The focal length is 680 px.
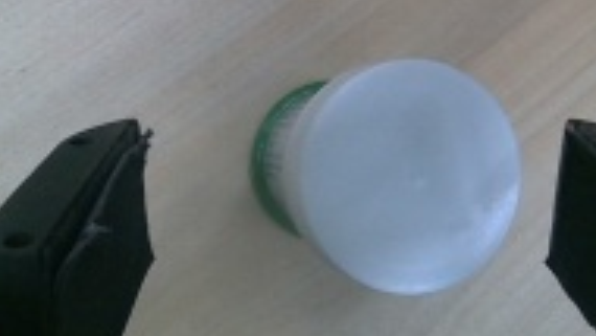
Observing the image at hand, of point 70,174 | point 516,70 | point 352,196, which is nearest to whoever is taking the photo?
point 70,174

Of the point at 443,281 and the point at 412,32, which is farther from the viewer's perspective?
the point at 412,32

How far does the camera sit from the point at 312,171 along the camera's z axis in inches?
4.37

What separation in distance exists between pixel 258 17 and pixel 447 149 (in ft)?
0.22

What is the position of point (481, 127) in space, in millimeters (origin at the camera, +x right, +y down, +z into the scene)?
(32, -7, 119)

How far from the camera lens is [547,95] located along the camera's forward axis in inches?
7.21

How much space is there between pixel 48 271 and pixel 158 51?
0.318 ft

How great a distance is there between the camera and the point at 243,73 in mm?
162

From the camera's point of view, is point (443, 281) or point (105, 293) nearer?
point (105, 293)

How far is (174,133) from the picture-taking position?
6.28 inches

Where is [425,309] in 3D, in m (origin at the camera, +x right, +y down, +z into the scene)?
(0.033, 0.036, 0.178)

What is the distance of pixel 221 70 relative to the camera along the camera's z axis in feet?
0.53

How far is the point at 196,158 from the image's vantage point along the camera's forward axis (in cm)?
16.1

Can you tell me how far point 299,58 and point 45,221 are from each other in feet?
0.34

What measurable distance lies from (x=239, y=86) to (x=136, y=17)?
0.03m

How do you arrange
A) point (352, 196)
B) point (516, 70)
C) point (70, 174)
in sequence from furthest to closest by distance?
point (516, 70) > point (352, 196) > point (70, 174)

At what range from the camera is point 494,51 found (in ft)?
0.59

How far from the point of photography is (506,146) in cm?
12.0

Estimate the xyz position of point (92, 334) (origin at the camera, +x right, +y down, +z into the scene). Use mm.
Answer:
(-24, 19, 79)

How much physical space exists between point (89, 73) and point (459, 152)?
86 millimetres

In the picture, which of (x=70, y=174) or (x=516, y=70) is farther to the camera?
(x=516, y=70)

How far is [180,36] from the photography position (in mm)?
158

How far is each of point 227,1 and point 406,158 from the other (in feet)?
0.22
